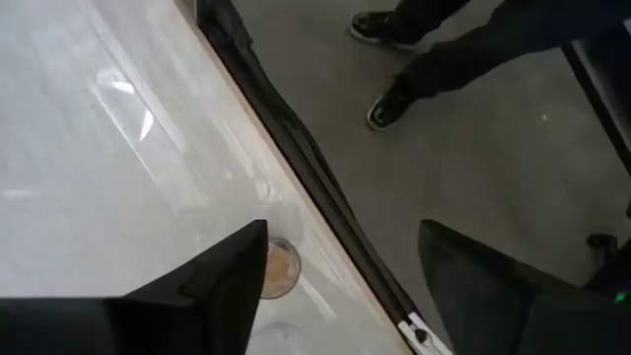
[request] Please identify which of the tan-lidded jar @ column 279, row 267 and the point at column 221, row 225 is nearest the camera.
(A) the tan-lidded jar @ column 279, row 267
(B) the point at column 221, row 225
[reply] A
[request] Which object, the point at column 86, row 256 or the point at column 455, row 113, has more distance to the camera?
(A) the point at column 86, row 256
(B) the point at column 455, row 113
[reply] B
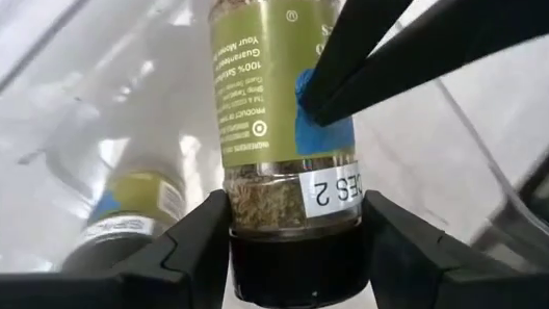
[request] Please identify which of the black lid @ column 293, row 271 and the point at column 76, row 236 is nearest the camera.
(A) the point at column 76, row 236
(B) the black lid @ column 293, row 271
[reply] B
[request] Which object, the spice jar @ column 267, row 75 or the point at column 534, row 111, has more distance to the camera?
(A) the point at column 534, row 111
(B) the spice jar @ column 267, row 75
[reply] A
